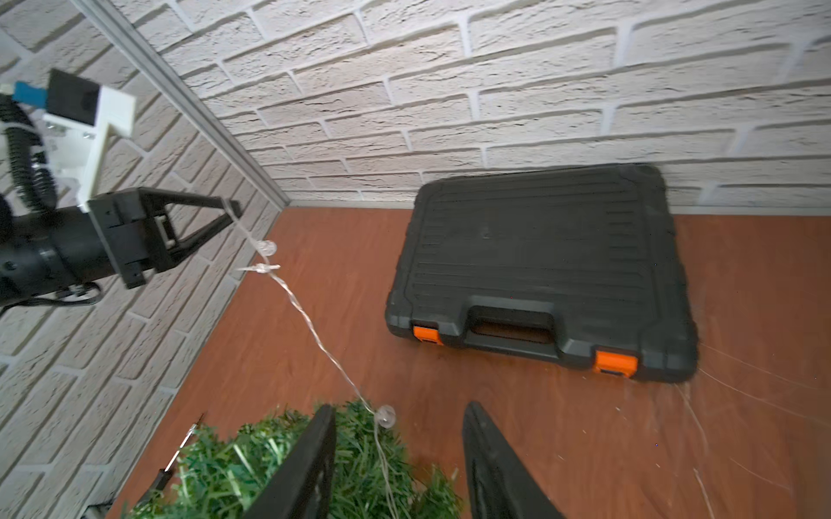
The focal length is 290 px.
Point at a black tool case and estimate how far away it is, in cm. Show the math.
Location: (540, 251)
Edges: (537, 359), (571, 167)
Size in the image = sqrt((571 - 537)^2 + (359 - 167)^2) = 195 px
Real size: about 27.2 cm
Depth = focal length * real size / size in the image = 290 * 27.2 / 195 = 40.5 cm
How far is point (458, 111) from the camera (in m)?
0.431
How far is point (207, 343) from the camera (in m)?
0.659
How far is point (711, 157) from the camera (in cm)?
37.4
